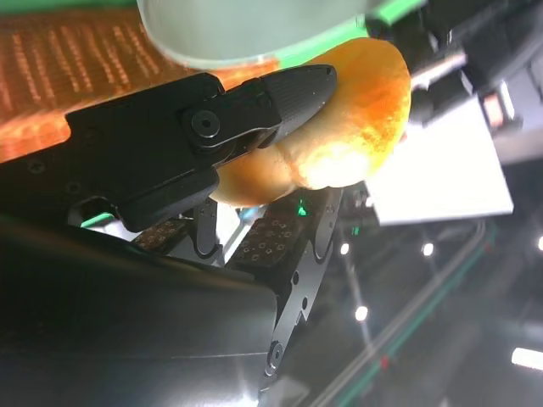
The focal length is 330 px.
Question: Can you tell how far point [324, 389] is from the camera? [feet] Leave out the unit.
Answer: 10.8

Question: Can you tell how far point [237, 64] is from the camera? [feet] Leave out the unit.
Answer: 0.8

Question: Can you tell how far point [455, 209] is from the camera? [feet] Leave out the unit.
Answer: 7.5

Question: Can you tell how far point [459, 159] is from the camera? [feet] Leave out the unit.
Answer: 6.9

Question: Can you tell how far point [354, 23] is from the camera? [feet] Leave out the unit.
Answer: 0.8

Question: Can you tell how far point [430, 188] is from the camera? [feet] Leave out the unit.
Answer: 7.7

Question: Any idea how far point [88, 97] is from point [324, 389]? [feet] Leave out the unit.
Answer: 12.1

